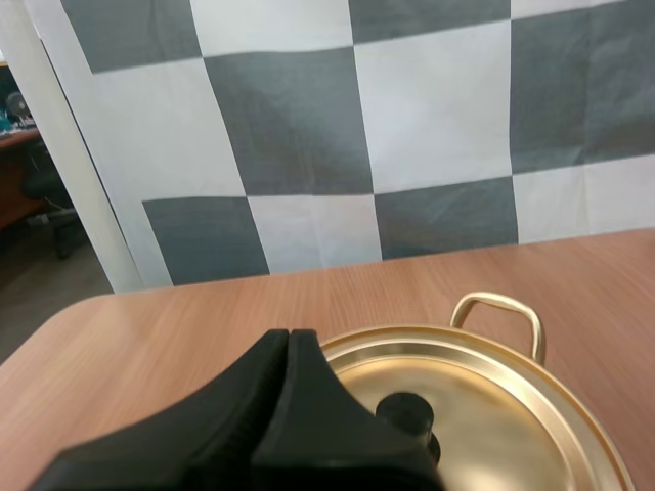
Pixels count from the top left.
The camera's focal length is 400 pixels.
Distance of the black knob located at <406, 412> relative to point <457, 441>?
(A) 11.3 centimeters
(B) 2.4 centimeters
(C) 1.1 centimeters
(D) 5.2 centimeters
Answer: D
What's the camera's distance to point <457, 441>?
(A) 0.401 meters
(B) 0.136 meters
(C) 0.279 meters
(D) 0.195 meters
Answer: D
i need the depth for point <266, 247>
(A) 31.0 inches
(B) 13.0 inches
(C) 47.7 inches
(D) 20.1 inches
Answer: D
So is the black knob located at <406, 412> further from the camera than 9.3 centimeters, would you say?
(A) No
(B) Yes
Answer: B
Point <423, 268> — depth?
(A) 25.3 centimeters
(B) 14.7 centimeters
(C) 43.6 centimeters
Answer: C
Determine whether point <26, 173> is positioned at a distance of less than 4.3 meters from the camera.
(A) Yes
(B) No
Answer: A
